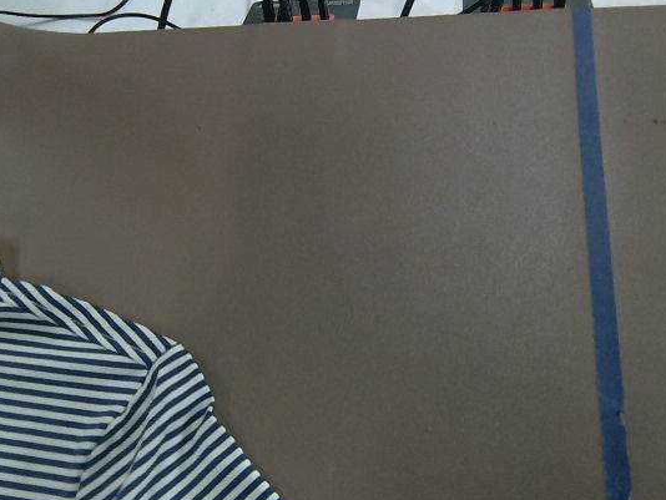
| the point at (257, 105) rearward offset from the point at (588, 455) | 98 mm |
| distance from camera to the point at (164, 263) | 306 mm |
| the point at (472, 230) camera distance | 289 mm |
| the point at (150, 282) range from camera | 303 mm |
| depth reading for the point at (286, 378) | 273 mm |
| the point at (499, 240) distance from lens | 285 mm |
